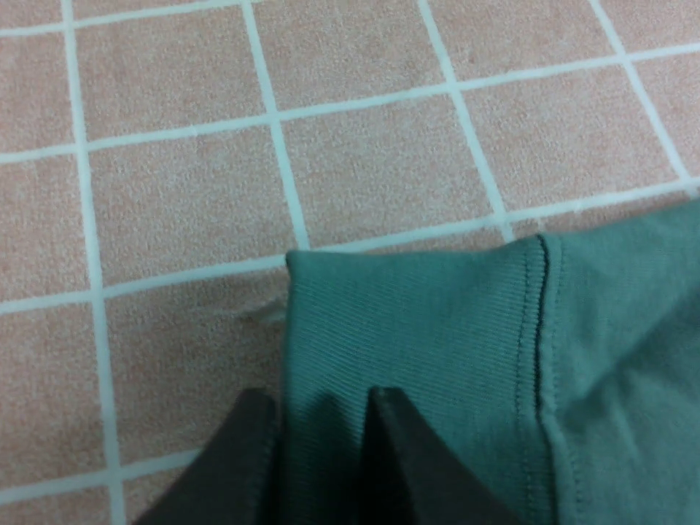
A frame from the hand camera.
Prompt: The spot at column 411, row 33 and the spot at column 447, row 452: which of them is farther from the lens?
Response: the spot at column 411, row 33

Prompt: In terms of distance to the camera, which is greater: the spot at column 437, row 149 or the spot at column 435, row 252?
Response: the spot at column 437, row 149

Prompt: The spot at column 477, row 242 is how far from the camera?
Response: approx. 155 mm

